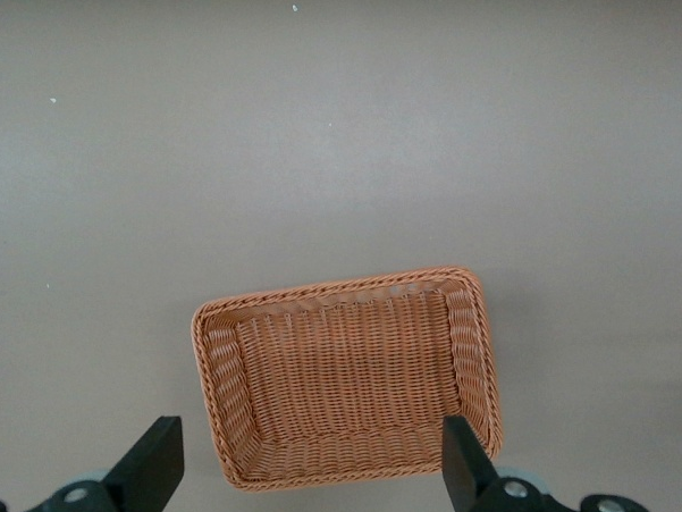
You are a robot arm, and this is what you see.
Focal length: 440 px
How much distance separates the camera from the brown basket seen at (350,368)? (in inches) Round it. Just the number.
22
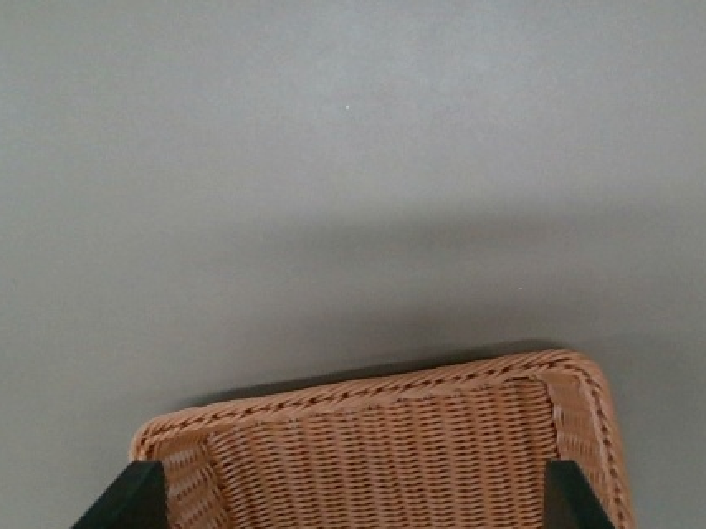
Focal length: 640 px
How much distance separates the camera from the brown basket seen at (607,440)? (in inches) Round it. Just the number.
17
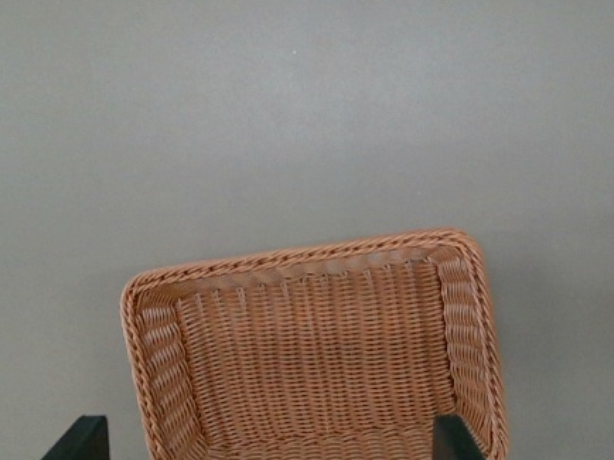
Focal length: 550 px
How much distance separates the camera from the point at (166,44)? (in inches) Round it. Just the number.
22
